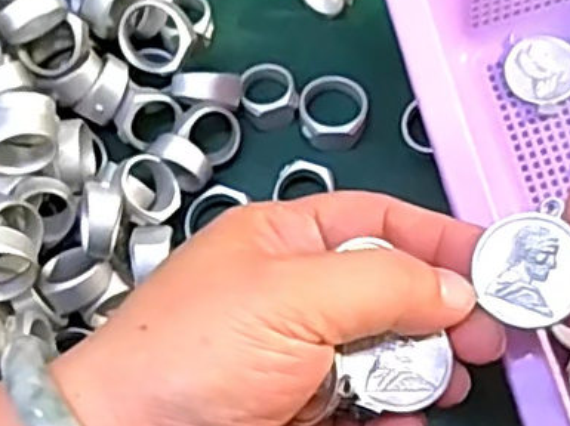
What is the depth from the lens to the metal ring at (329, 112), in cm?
34.2
